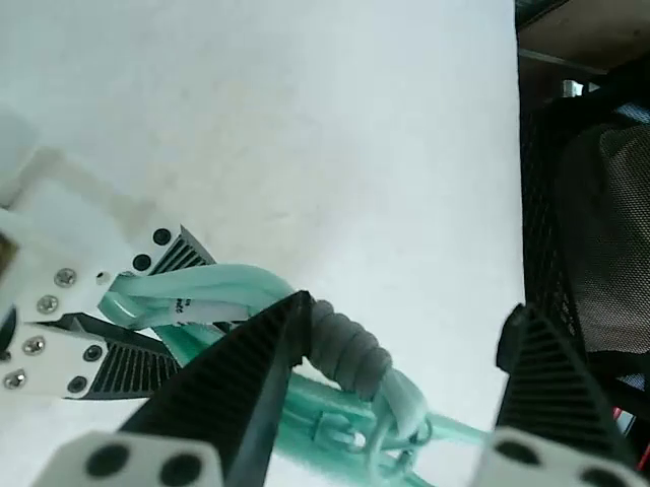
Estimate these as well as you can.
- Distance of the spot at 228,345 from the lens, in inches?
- Roughly 4.2 inches from the viewpoint.
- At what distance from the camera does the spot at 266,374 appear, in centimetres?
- Depth: 9.9 centimetres.
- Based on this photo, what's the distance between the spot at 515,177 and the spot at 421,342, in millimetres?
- 216 millimetres or so.
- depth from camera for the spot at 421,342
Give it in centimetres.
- Roughly 42.9 centimetres from the viewpoint.
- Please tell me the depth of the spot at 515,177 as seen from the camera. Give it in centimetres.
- I'd say 50.3 centimetres.
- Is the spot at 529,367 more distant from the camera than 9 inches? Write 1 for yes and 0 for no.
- 0
